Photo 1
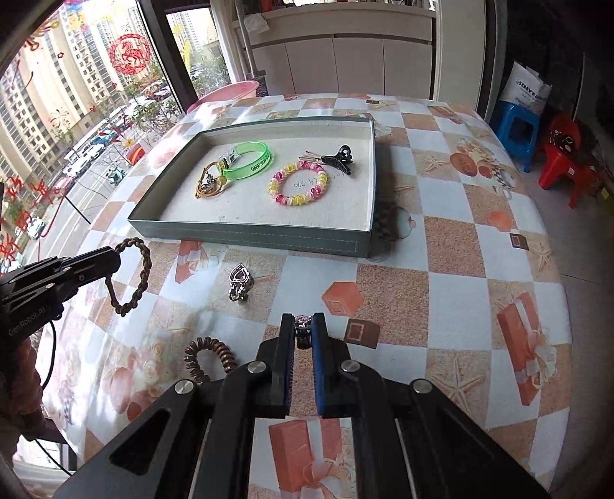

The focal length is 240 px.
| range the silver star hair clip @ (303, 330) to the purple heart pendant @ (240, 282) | 107 millimetres |
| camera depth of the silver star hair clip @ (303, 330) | 115 millimetres |
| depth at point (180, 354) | 180 millimetres |
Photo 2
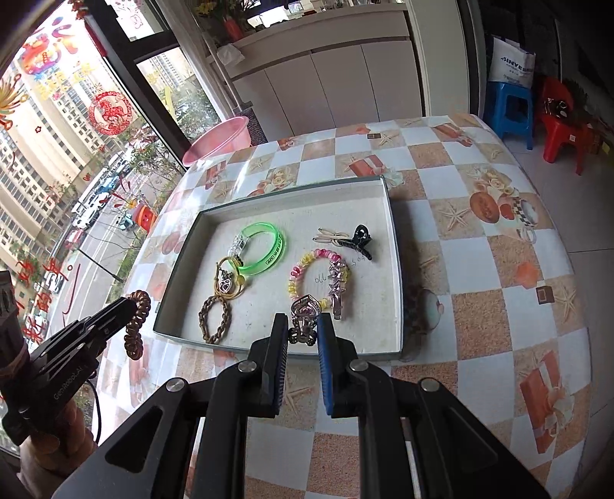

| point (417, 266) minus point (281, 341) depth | 129 millimetres |
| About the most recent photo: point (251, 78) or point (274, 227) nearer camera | point (274, 227) |
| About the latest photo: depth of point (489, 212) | 221 millimetres |
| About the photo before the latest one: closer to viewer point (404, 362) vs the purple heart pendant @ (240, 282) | point (404, 362) |
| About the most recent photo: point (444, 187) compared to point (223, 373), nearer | point (223, 373) |
